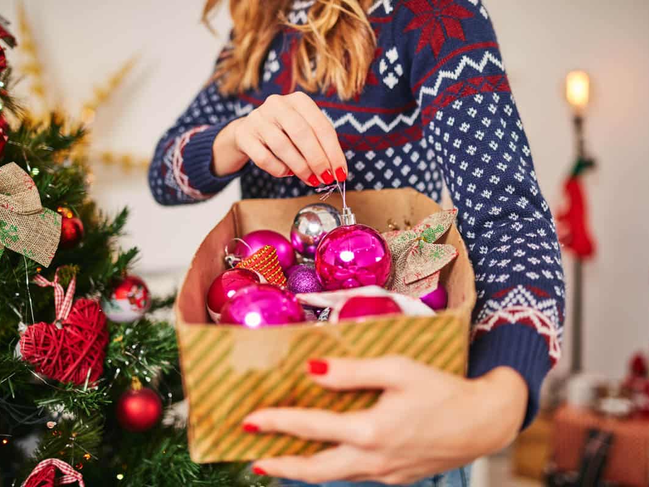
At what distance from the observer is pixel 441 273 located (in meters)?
0.50

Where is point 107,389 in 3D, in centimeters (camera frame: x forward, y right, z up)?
(61, -25, -17)

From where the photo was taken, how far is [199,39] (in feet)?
5.44

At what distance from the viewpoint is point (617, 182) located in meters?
2.14

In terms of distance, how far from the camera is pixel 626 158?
6.91 ft

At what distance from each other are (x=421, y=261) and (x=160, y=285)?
1303mm

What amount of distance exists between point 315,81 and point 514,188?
32 cm

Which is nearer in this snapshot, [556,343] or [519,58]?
[556,343]

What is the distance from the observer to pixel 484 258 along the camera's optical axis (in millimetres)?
493

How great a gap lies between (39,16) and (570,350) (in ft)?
7.25

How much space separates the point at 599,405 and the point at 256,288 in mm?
1872

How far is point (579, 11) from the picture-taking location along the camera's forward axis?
2034mm

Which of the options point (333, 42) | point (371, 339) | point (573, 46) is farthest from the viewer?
point (573, 46)

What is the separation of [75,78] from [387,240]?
4.59ft

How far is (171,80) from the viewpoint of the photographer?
167 centimetres

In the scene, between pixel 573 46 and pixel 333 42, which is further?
pixel 573 46

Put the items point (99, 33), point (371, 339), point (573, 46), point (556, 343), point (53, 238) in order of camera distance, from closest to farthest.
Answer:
1. point (371, 339)
2. point (556, 343)
3. point (53, 238)
4. point (99, 33)
5. point (573, 46)

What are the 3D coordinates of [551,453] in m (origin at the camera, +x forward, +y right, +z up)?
(1.90, 0.78, -0.72)

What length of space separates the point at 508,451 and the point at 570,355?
18.3 inches

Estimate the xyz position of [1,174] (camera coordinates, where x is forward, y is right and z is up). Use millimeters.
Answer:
(531, -318, 68)

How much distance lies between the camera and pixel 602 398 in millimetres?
1923

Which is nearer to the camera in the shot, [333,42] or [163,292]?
[333,42]

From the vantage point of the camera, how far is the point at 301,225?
1.98 feet
